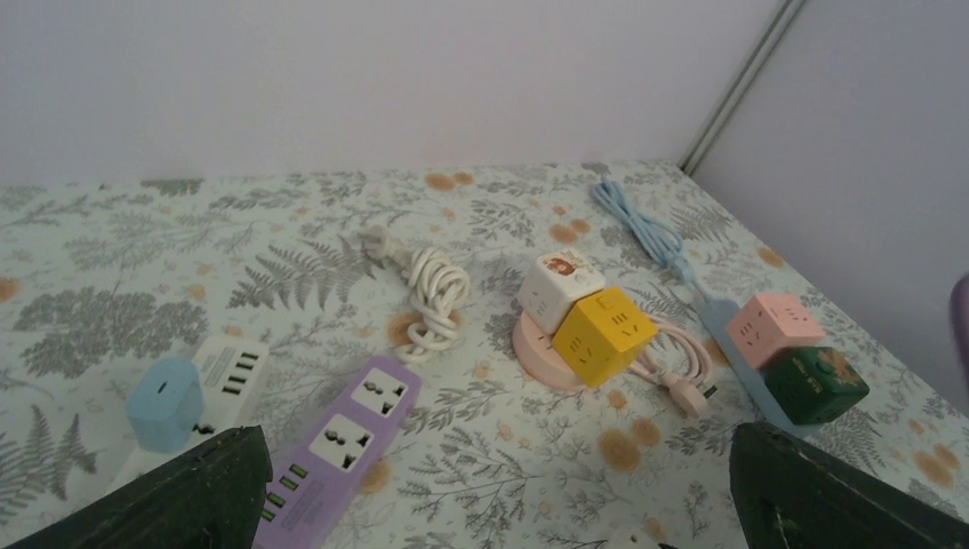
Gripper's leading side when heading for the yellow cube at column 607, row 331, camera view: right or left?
Right
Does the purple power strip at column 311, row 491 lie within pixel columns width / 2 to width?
No
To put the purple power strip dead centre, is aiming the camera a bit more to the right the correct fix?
No
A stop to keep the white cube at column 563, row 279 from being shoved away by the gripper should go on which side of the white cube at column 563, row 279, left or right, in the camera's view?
Right
